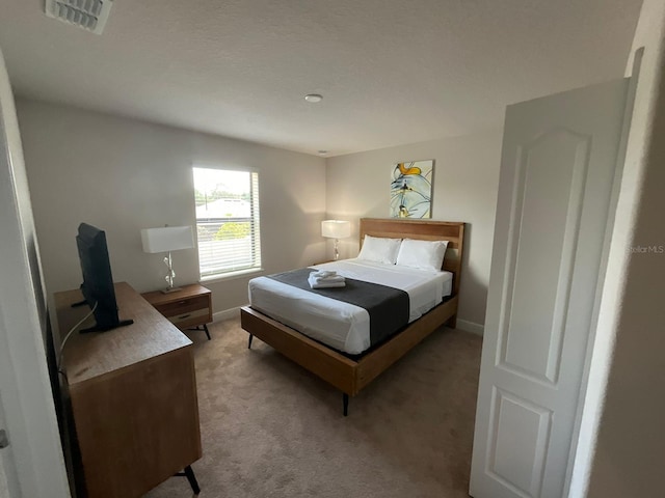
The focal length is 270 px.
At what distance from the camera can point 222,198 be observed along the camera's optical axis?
3.54 m

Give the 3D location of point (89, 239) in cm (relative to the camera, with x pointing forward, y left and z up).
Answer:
(139, 125, 5)

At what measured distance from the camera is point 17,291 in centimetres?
81

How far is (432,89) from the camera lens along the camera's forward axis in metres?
1.95

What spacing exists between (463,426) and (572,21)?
2.38 meters

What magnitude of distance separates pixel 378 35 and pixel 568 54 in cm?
106

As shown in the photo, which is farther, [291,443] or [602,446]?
[291,443]

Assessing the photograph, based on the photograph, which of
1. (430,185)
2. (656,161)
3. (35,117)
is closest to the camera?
(656,161)

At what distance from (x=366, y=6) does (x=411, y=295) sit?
216cm

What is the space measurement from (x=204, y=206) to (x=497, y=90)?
3.19m

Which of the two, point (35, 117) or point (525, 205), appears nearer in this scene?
point (525, 205)

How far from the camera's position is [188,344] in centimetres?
135

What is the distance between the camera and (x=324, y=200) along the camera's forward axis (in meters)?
4.81

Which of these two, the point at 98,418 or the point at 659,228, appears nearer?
the point at 659,228

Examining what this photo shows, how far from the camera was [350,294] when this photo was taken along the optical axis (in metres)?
2.48

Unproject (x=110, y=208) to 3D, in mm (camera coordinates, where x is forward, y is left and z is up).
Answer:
(2674, 2192, 406)

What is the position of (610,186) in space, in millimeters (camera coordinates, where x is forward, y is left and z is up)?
(979, -1006, 227)

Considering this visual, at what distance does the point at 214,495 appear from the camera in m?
1.45

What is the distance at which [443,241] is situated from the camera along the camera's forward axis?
11.2 feet

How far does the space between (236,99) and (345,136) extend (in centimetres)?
146

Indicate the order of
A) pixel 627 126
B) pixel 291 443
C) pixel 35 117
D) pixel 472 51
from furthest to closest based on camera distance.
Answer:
pixel 35 117 > pixel 291 443 > pixel 472 51 > pixel 627 126

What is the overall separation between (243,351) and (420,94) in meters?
2.88

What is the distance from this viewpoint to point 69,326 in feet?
5.54
